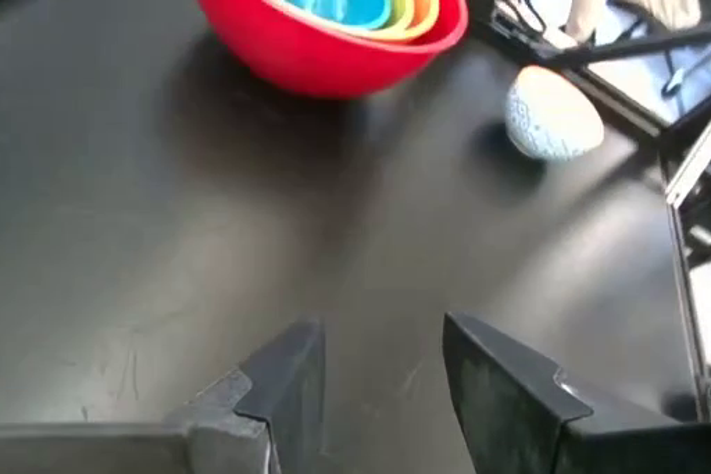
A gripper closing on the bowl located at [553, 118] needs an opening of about 10.9 cm.
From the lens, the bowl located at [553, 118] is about 48.6 cm away.
